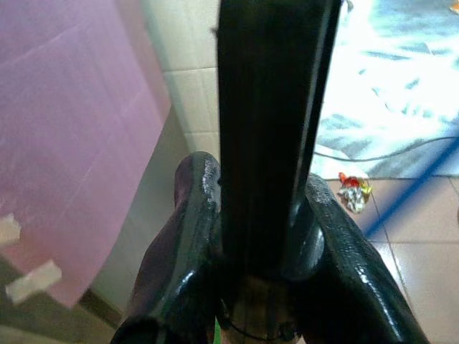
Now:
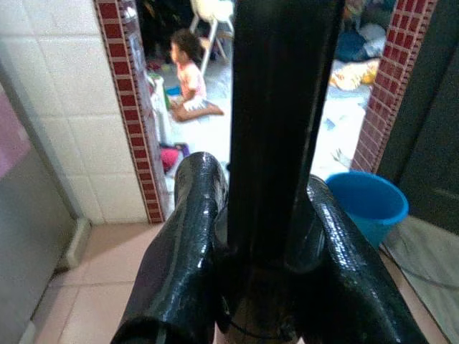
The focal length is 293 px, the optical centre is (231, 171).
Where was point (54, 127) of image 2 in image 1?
[186, 80]
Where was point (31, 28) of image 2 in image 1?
out of view
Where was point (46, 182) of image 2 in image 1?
[183, 140]
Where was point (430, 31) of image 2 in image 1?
out of view
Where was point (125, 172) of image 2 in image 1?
hidden
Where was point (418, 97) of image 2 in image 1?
out of view
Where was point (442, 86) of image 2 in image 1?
out of view
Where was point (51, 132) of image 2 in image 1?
[182, 86]
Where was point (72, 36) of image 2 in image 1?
out of view
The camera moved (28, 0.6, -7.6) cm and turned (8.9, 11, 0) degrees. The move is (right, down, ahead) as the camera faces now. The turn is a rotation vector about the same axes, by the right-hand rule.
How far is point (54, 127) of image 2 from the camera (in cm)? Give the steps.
In image 1: (186, 80)
Lens distortion: small
Corrected for the turn = (186, 80) rotated by (-8.9, -11, 0) degrees = (129, 125)
Disparity in x = 129 - 54 = 75 px
Pixels from centre = 129 - 231 = -102 px
Depth = (focal length * move right - pixels from centre * move ahead) / disparity = (293 * 28 - (-102) * (-7.6)) / 75 = (8204 - 775.2) / 75 = 7428.8 / 75 = 99.1 cm
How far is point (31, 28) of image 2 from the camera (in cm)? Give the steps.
In image 1: out of view, so can't triangulate
Estimated depth ≈ 79.8 cm
